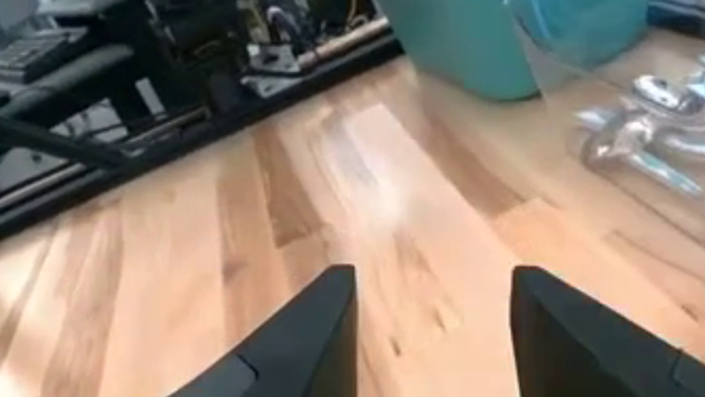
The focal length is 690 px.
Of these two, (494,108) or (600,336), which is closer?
(600,336)

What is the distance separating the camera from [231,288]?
0.475 m

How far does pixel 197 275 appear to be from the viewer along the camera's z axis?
512 mm

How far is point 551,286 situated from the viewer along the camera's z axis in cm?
9.6

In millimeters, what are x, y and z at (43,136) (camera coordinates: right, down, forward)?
(-322, -65, 719)

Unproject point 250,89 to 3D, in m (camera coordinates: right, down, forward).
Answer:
(-0.113, -0.121, 0.760)

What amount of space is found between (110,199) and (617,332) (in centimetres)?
71.0

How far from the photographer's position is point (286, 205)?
549 mm

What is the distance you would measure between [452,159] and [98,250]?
33.6 centimetres

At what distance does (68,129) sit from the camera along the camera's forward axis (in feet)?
3.738

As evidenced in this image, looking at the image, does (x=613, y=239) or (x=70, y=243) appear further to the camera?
(x=70, y=243)

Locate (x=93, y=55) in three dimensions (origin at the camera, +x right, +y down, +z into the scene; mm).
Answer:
(-441, -244, 1172)

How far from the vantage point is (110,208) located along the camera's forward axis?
704 mm

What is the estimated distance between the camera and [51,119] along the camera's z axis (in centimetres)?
110.1

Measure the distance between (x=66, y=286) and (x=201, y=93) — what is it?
0.263m

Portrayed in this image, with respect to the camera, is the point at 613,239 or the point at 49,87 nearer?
the point at 613,239

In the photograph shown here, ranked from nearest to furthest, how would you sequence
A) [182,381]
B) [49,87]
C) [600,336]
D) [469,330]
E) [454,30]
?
1. [600,336]
2. [469,330]
3. [182,381]
4. [454,30]
5. [49,87]

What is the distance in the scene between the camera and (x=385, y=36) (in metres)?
0.787

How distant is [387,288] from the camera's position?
40.3cm

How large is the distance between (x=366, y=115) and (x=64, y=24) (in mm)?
921

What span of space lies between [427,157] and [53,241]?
396 millimetres

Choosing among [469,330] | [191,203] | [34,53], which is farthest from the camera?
[34,53]

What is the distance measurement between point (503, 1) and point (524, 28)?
0.088ft
